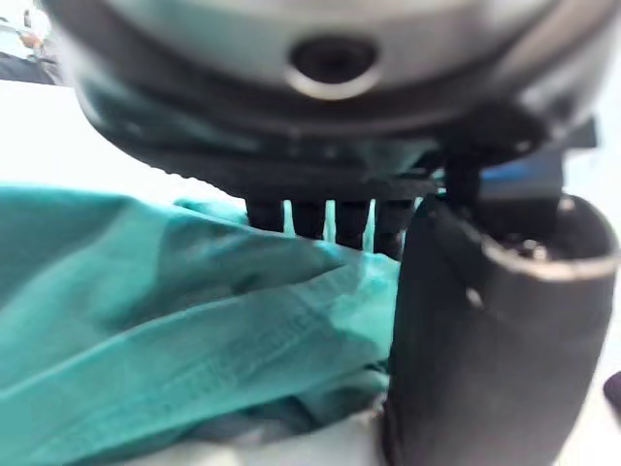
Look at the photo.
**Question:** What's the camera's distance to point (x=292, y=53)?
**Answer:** around 42 mm

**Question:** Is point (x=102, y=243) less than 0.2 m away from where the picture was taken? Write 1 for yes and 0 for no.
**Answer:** 1

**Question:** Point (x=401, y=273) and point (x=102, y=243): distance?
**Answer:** around 86 mm

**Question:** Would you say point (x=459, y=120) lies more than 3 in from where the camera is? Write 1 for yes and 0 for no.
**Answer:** 0

